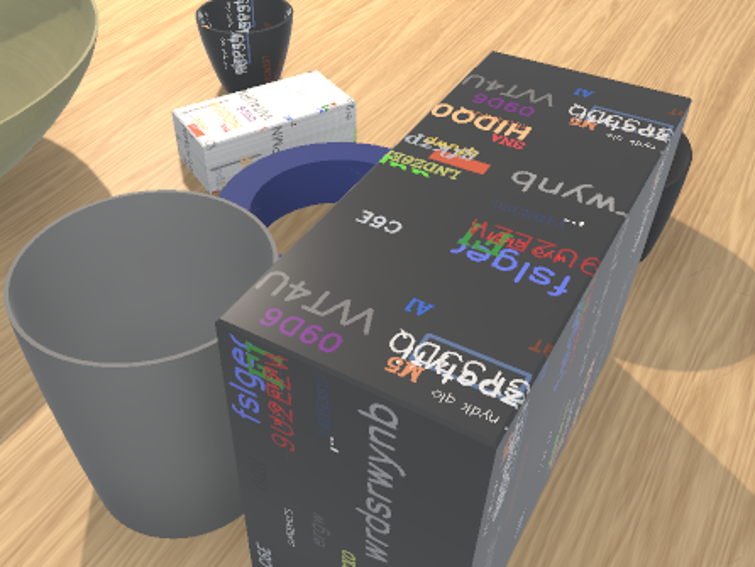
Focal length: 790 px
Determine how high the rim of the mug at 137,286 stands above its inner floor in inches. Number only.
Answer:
3.3
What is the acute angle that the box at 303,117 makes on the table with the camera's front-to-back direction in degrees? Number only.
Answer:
56
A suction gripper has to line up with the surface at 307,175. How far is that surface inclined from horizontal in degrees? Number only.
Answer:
90
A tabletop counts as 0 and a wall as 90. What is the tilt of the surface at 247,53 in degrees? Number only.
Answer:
78
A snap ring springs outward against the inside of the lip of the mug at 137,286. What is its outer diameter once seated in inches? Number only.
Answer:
2.8
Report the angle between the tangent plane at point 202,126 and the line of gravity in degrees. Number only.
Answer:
89
